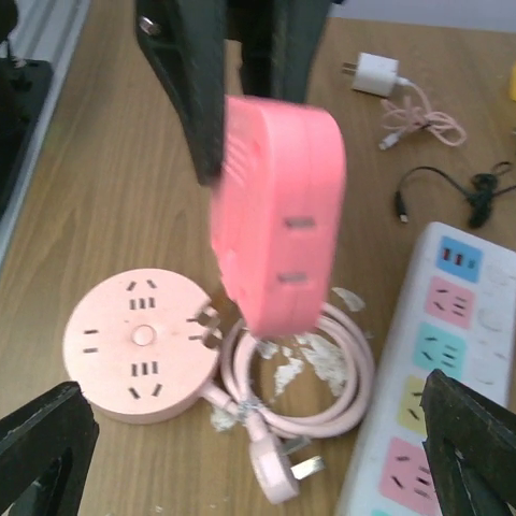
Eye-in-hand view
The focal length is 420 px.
If the robot picked up the pink socket block at column 277, row 198 and set it down at the round pink disc, would the object move farther from the camera or closer to the camera? Answer: farther
From the camera's view, does the gripper sit left or right of the round pink disc? Answer: right
Should the gripper move to the right or to the left in order to line up with the white power strip? Answer: right
To reach the pink socket block at column 277, row 198, which way would the round pink disc need to slide across the image, right or left? Answer: right
The round pink disc stays where it is. Does the pink socket block at column 277, row 198 need to move up or down in the image to get there? Answer: down
Should the white power strip go down or up in the frame in order to reach the pink socket block at column 277, row 198? Answer: up
